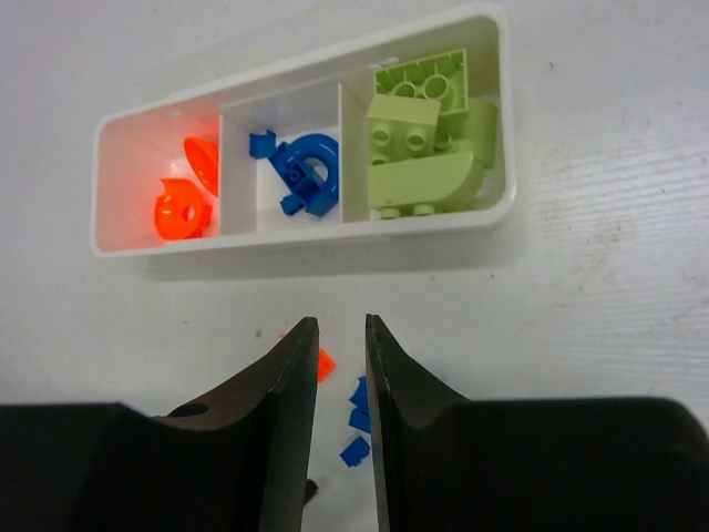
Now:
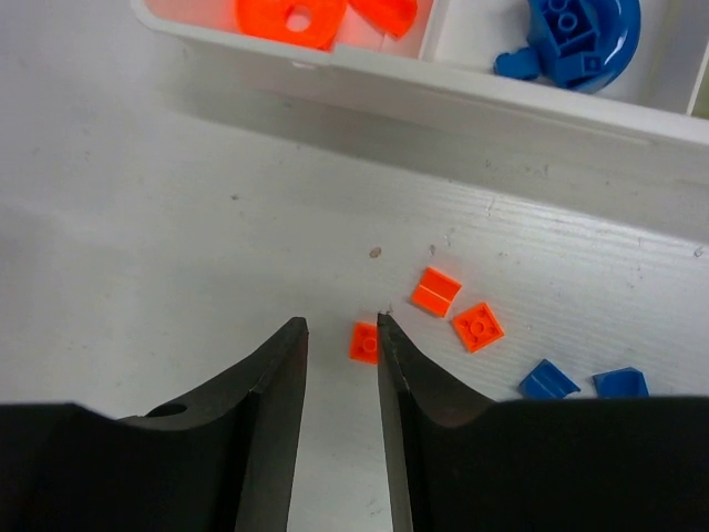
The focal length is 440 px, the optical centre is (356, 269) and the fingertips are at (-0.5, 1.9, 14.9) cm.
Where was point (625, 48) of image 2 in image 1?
[330, 177]
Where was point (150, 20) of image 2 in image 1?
[100, 255]
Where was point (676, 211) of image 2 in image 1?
[411, 255]
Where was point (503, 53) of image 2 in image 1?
[284, 197]
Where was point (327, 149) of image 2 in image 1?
[223, 279]
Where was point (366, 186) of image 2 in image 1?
[246, 295]
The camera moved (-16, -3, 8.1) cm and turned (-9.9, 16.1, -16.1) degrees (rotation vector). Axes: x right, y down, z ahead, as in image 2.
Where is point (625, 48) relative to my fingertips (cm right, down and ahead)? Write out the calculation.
Match in image 1: (330, 177)
Lens distortion: small
Without the rotation = (330, 177) rotated by (9.9, -16.1, 16.1) degrees = (238, 65)
Parallax in x = 238 - 625 = -387 px
Pixels from centre = 238 - 356 = -118 px
Depth = (focal length * move right - pixels from centre * move ahead) / parallax = (440 * (-16) - (-118) * 8.1) / (-387) = (-7040 - (-955.8)) / (-387) = -6084.2 / (-387) = 15.7 cm
Right of the camera ~ 9.7 cm
Down from the camera ~ -8.0 cm
From the fingertips = (right, down, depth) - fingertips = (9.7, -8.0, 15.7) - (-0.5, 1.9, 14.9) = (10.2, -9.9, 0.8) cm
Would closing now pinch that exact spot? no
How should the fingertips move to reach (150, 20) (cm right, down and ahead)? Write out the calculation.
Match in image 1: (100, 255)
Lens distortion: small
Without the rotation = (100, 255) rotated by (9.9, -16.1, 16.1) degrees = (-87, 51)
Parallax in x = -87 - 150 = -237 px
Pixels from centre = -87 - 356 = -443 px
Depth = (focal length * move right - pixels from centre * move ahead) / parallax = (440 * (-16) - (-443) * 8.1) / (-237) = (-7040 - (-3588.3)) / (-237) = -3451.7 / (-237) = 14.6 cm
Right of the camera ~ -7.0 cm
Down from the camera ~ -8.4 cm
From the fingertips = (right, down, depth) - fingertips = (-7.0, -8.4, 14.6) - (-0.5, 1.9, 14.9) = (-6.5, -10.3, -0.3) cm
Would closing now pinch that exact spot? no
